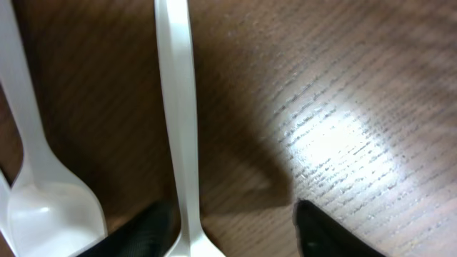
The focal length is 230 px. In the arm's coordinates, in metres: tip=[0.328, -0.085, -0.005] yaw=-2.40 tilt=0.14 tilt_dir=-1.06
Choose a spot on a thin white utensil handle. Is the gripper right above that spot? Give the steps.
Thin white utensil handle: pixel (15, 75)
Going straight down, the gripper lands at: (227, 201)
Offset right in the image: about -0.074 m
Offset up in the image: about 0.054 m
Image right, in the arm's axes = (cos(yaw), sin(yaw)) = (cos(-2.40), sin(-2.40)) = (-0.737, -0.675)
Image up, in the arm's axes = (-sin(yaw), cos(yaw)) = (0.675, -0.737)
Move = offset right * image right + offset up * image up = -0.074 * (-0.737, -0.675) + 0.054 * (0.675, -0.737) = (0.091, 0.010) m
Target = tip + move = (0.328, -0.085) + (0.091, 0.010) = (0.419, -0.075) m
Length of the move = sqrt(0.091^2 + 0.010^2) = 0.092 m
Lined up (within 0.02 m)? 0.092 >= 0.02, so no
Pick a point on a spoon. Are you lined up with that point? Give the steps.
Spoon: pixel (193, 245)
Going straight down, the gripper lands at: (227, 201)
Offset right in the image: about -0.014 m
Offset up in the image: about -0.017 m
Image right, in the arm's axes = (cos(yaw), sin(yaw)) = (cos(-2.40), sin(-2.40)) = (-0.737, -0.675)
Image up, in the arm's axes = (-sin(yaw), cos(yaw)) = (0.675, -0.737)
Move = offset right * image right + offset up * image up = -0.014 * (-0.737, -0.675) + (-0.017) * (0.675, -0.737) = (-0.001, 0.022) m
Target = tip + move = (0.328, -0.085) + (-0.001, 0.022) = (0.327, -0.063) m
Length of the move = sqrt((-0.001)^2 + 0.022^2) = 0.022 m
Lined up (within 0.02 m)? 0.022 >= 0.02, so no
